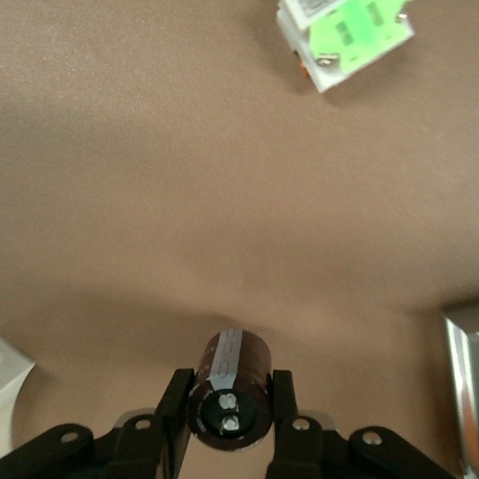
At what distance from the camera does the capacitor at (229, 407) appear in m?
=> 0.136 m
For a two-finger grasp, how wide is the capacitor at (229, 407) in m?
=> 0.026 m
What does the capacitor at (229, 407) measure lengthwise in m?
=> 0.046 m
